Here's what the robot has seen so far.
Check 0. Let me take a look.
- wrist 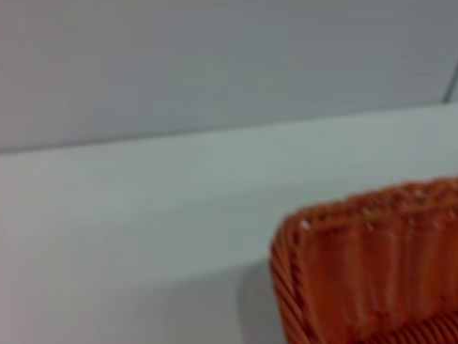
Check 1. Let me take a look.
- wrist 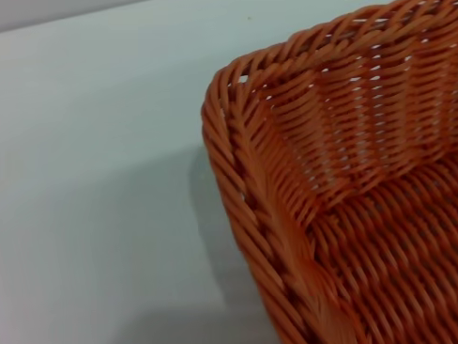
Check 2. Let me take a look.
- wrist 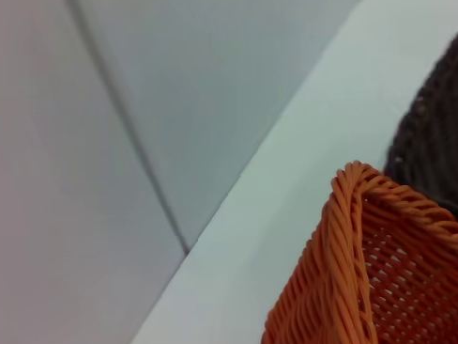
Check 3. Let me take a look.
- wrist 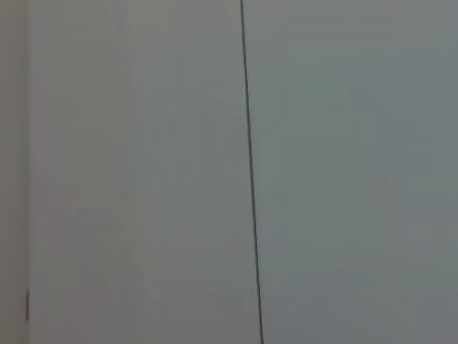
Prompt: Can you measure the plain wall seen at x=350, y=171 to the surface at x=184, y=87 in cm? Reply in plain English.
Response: The distance is about 24.1 cm.

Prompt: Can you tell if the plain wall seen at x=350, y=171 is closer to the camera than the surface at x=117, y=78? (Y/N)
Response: Y.

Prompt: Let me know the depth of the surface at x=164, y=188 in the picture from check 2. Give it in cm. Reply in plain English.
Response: Close to 43.5 cm.

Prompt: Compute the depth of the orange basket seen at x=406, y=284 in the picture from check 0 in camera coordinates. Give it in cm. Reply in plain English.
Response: Maybe 33.0 cm.

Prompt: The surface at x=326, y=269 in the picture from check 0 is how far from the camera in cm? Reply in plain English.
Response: Somewhere near 30.5 cm.

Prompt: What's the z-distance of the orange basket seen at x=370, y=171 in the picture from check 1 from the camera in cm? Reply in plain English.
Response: Its depth is about 30.1 cm.

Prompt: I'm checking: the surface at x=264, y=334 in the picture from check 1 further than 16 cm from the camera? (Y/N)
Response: Y.

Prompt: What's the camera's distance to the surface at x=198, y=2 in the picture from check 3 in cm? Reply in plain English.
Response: It's about 69.5 cm away.

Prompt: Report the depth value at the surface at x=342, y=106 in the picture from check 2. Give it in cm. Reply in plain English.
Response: 56.8 cm.

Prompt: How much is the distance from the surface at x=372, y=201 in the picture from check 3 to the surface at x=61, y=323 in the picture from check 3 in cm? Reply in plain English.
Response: Roughly 49.8 cm.

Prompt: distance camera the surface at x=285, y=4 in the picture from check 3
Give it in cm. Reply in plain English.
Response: Maybe 62.8 cm.

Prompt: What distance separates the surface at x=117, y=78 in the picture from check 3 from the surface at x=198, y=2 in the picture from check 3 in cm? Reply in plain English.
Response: Around 15.6 cm, point to point.

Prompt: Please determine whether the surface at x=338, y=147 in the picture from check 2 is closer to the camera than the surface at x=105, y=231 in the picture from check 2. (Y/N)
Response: N.

